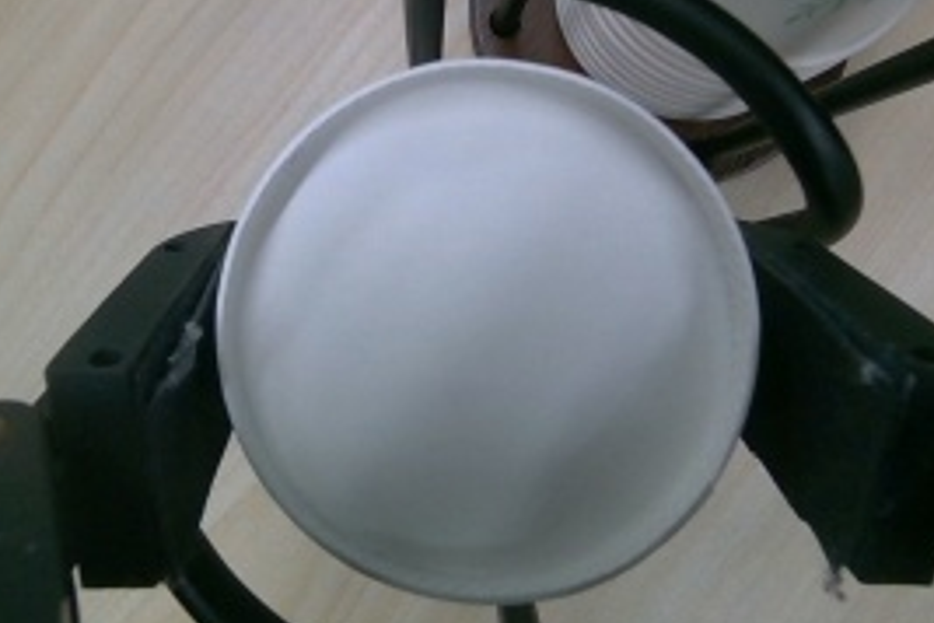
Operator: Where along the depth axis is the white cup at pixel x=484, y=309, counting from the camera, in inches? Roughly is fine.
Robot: approx. 3 inches
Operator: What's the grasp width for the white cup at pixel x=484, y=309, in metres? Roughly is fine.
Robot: approx. 0.05 metres
